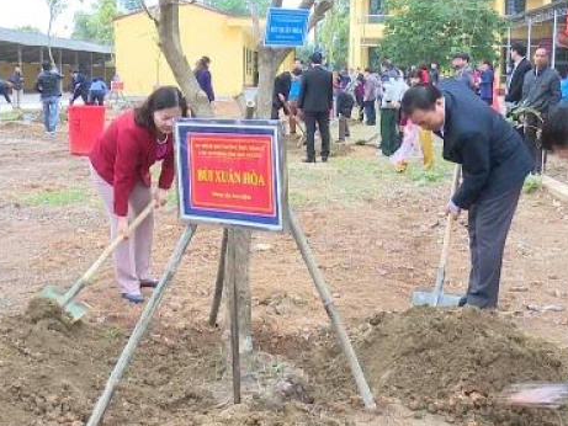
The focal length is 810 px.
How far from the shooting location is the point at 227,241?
3.43 meters

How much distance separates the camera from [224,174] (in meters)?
3.07

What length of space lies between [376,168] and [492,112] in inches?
271

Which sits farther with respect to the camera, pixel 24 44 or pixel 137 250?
pixel 24 44

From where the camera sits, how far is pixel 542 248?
21.0 ft

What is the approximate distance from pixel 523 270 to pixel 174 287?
97.3 inches

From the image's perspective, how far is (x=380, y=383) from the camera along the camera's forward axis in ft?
11.8

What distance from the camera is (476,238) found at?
4.42 m

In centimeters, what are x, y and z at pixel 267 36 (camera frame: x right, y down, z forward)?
(-7, -74, 340)

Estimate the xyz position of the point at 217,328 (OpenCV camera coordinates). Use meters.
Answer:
(-0.35, 0.62, 4.41)

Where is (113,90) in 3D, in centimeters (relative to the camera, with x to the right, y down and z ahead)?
(-611, -443, 2988)

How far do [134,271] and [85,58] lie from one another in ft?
144

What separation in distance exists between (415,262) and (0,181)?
238 inches

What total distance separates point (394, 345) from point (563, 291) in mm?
1939

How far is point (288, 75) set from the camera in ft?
43.9

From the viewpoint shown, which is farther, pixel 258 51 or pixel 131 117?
pixel 131 117

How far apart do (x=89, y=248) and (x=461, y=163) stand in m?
3.23

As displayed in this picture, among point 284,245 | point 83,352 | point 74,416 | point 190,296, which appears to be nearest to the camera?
point 74,416

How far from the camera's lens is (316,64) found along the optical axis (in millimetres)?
11622

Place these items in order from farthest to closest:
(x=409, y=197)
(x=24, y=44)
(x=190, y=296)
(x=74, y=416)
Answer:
(x=24, y=44) → (x=409, y=197) → (x=190, y=296) → (x=74, y=416)

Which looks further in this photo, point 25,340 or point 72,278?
point 72,278

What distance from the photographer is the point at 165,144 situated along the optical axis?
4668 mm

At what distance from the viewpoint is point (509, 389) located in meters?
3.25
